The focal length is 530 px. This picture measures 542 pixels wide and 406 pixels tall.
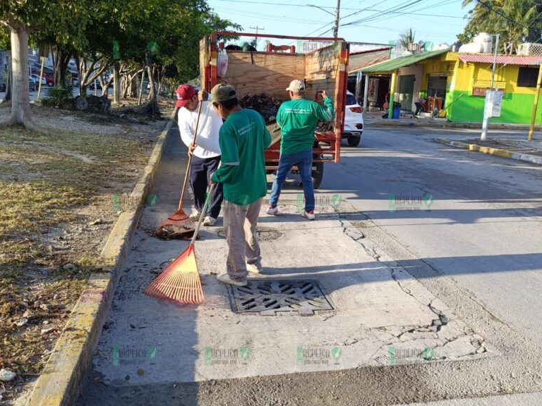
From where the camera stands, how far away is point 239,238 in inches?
185

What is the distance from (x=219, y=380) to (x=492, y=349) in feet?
6.32

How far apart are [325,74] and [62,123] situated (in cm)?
936

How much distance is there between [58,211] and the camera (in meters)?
6.16

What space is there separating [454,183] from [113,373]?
8.30m

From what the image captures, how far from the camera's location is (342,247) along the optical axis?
234 inches

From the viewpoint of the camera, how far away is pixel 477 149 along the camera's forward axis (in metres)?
16.8

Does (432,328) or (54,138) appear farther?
(54,138)

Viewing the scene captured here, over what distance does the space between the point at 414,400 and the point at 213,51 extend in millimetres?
6669

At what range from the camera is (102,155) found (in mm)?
10781

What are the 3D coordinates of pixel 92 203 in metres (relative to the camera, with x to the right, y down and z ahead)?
(-2.30, 0.00, 6.82)

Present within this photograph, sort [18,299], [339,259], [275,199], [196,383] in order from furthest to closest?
[275,199] > [339,259] > [18,299] > [196,383]

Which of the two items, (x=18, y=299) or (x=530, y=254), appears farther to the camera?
(x=530, y=254)

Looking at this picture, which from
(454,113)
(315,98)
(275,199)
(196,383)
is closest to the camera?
(196,383)

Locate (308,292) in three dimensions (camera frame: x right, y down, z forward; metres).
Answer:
(0.33, 0.79, 4.69)

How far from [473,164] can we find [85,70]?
22441 mm

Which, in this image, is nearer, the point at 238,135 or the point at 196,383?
the point at 196,383

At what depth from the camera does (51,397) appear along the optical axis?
2.77 metres

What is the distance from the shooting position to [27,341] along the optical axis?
3344mm

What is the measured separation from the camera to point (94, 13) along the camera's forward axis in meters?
15.3

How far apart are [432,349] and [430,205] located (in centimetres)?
477

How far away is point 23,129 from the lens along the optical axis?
486 inches

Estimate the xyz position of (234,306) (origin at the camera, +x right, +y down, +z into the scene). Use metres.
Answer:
(-0.30, 0.85, 4.35)
